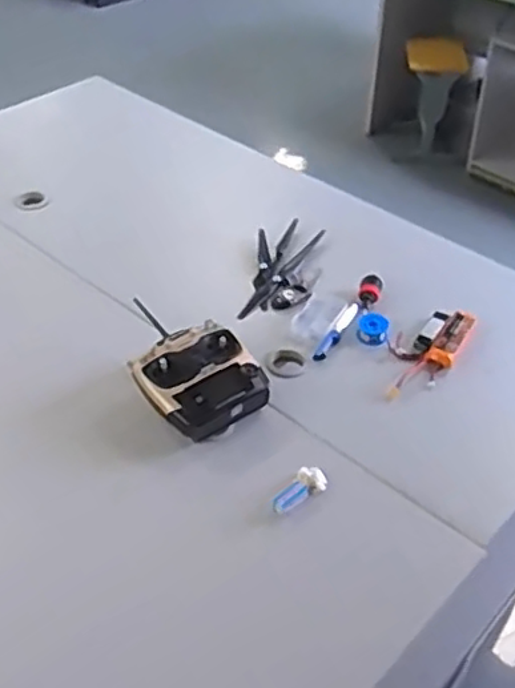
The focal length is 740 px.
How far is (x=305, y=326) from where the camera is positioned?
50.95 inches

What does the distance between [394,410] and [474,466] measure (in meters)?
0.152

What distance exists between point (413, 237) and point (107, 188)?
2.620 ft

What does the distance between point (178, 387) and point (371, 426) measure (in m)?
0.307

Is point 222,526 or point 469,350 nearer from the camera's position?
point 222,526

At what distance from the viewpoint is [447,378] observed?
1210 mm

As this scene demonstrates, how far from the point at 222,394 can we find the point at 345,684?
44.6 centimetres

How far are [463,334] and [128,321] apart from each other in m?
0.671

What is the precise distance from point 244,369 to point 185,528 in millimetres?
256

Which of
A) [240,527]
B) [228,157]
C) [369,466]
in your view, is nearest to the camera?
[240,527]

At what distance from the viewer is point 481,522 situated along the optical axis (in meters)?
1.032

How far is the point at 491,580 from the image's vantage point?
176.4 cm

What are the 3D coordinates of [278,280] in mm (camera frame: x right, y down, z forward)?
(40, -118, 1390)

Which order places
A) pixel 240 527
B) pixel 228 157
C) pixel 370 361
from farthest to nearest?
pixel 228 157 → pixel 370 361 → pixel 240 527

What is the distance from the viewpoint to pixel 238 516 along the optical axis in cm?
100.9

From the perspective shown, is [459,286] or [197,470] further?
[459,286]

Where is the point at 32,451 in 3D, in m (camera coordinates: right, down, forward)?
(-0.346, 0.167, 1.141)

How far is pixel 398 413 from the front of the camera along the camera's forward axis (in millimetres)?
1166

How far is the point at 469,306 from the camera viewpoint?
4.312 ft

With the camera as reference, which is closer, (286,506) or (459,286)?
(286,506)

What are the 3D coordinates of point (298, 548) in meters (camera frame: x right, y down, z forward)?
(0.054, 0.267, 0.955)

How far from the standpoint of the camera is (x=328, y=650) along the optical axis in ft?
2.765

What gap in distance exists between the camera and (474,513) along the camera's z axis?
1.043 metres
